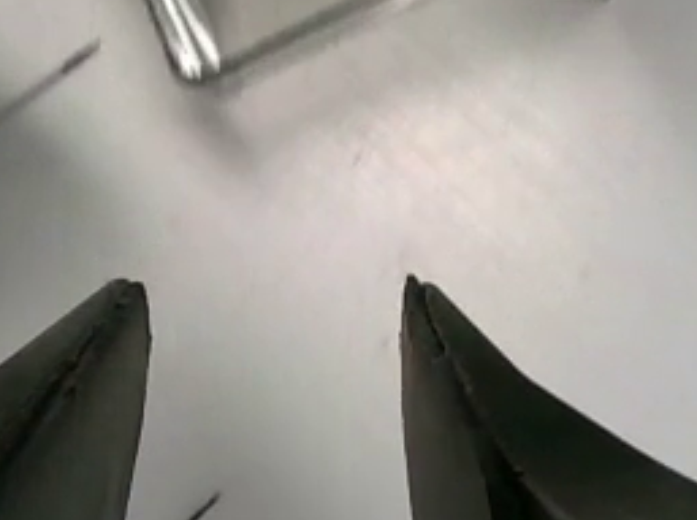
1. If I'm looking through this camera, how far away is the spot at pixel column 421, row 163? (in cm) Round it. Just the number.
34
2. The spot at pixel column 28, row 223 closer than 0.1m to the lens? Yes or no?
No.
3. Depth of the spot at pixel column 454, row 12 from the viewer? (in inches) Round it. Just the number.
14
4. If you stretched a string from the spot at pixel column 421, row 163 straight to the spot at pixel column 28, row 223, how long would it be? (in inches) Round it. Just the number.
5
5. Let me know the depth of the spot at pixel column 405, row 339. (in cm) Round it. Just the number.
17
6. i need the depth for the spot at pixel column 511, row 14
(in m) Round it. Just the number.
0.35
